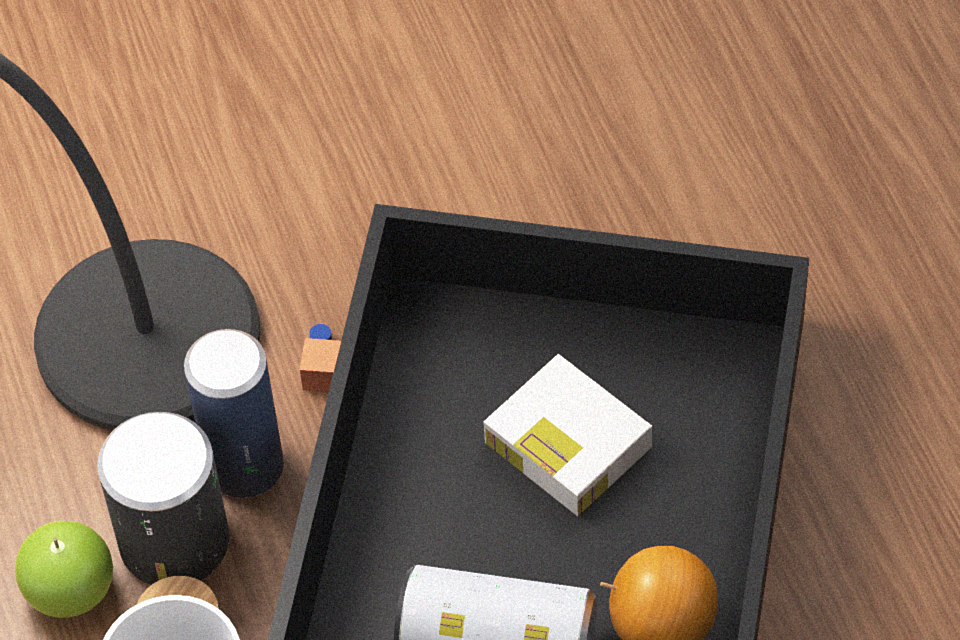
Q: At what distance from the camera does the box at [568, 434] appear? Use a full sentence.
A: Measured from the camera, the box at [568, 434] is 2.0 m away.
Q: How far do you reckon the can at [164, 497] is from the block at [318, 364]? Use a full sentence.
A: As the crow flies, the can at [164, 497] to the block at [318, 364] is 0.2 m.
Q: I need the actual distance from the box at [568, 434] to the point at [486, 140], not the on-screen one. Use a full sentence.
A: The distance from the box at [568, 434] to the point at [486, 140] is 0.3 m.
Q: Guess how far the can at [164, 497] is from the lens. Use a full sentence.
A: The scene depth at the can at [164, 497] is 1.9 m.
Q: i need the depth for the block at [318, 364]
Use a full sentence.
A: Along the camera's viewing axis, the block at [318, 364] is 2.1 m out.
